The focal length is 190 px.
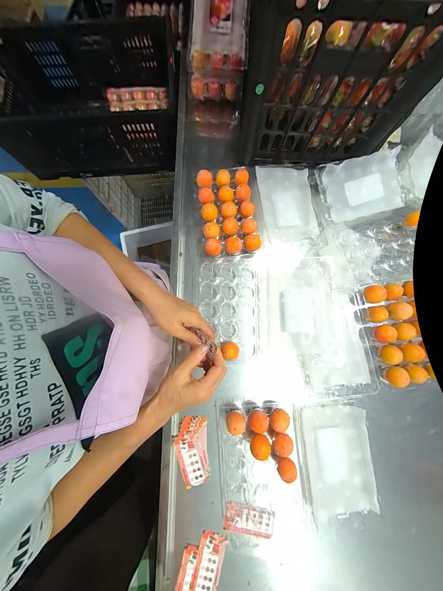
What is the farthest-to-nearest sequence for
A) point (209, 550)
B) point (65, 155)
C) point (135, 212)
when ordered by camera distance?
point (135, 212) → point (65, 155) → point (209, 550)

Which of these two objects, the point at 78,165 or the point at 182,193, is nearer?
the point at 182,193

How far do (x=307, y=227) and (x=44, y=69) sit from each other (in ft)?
3.608

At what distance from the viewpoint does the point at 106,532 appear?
436 millimetres

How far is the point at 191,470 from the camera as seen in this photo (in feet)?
1.286

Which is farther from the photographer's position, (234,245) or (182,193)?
(182,193)

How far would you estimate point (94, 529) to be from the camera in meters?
0.453

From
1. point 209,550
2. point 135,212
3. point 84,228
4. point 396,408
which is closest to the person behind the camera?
point 84,228

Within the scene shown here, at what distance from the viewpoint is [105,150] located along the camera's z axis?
0.665m

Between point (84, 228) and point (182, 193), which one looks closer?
point (84, 228)

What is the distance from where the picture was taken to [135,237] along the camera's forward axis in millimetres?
1176

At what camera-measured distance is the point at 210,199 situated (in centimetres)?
46.7

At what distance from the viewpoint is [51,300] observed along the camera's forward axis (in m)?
0.180

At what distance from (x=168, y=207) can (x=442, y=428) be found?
5.275 feet

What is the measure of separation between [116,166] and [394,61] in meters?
0.807

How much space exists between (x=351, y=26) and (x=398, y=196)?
14.08 inches

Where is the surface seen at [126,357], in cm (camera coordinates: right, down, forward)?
(-10.8, 7.0, 21.6)

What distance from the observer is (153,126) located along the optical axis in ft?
1.999

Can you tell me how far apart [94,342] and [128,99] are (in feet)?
2.920

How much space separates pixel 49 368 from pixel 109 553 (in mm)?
514

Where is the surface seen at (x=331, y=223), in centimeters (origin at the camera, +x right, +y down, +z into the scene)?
(27.3, -17.8, 47.3)

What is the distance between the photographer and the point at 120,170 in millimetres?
746

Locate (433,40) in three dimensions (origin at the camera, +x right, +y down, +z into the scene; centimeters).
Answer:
(32.9, -39.6, 29.5)
